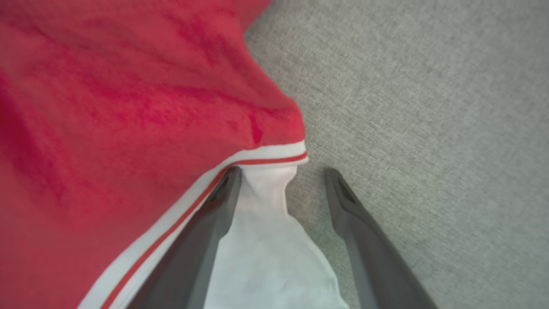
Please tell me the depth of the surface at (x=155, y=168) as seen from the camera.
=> Its depth is about 0.091 meters.
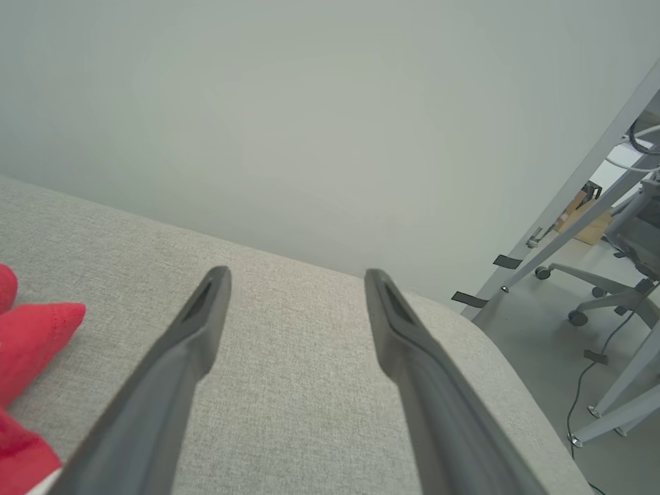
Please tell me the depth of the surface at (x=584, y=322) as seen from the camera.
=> Its depth is about 1.469 meters.
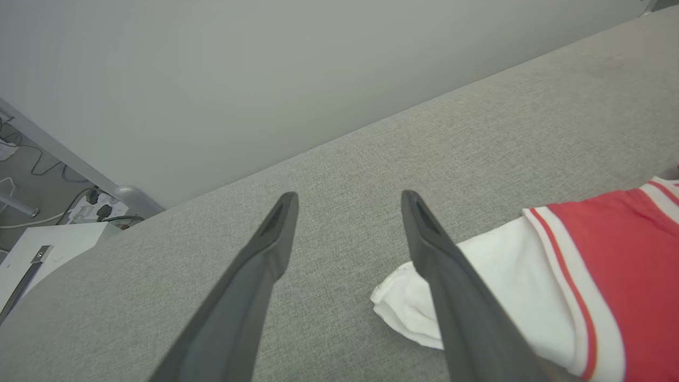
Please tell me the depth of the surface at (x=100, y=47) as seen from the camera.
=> Its depth is about 0.286 meters.
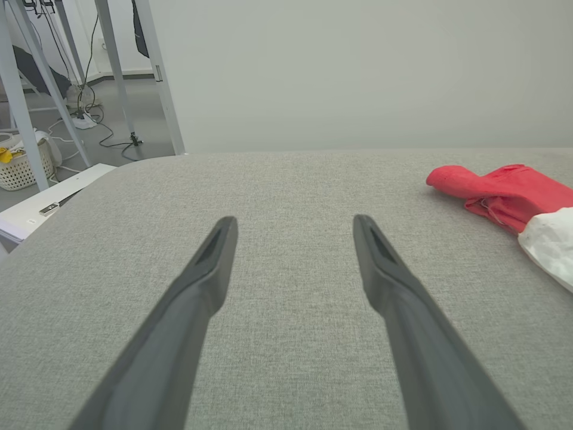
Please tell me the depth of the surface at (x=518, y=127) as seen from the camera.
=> Its depth is about 0.588 meters.
